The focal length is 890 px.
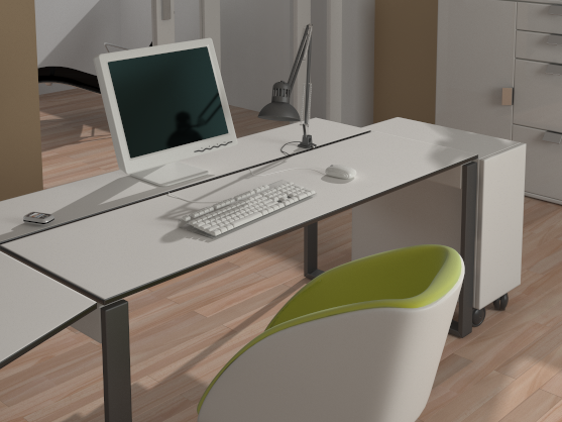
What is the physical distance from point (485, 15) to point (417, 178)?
6.92 feet

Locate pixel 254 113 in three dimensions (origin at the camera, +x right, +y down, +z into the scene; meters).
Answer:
(-0.16, -0.57, 5.29)

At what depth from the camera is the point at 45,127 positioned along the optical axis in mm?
6358

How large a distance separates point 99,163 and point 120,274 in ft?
11.1

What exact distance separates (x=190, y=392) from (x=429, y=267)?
1245 mm

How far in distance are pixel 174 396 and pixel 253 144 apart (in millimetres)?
910

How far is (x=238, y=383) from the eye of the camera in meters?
2.07

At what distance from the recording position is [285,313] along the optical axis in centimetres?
236

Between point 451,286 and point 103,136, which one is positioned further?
point 103,136

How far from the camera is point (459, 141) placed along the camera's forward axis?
11.3 ft

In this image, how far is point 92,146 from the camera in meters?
5.88

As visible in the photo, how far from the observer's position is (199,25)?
190 inches

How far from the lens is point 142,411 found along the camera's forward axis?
3.01 meters

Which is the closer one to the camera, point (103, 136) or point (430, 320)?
point (430, 320)

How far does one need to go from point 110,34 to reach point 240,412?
610 centimetres

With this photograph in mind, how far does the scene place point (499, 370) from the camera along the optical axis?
3.21 meters

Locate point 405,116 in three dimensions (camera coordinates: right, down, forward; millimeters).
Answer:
(811, -608, 5783)

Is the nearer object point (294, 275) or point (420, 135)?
point (420, 135)

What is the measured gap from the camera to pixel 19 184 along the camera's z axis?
415 centimetres

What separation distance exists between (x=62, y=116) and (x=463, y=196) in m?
4.17

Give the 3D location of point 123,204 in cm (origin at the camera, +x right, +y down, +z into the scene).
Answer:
(-47, -2, 275)

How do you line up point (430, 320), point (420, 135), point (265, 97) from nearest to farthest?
1. point (430, 320)
2. point (420, 135)
3. point (265, 97)

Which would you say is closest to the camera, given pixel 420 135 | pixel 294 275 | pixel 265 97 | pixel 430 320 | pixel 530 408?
pixel 430 320
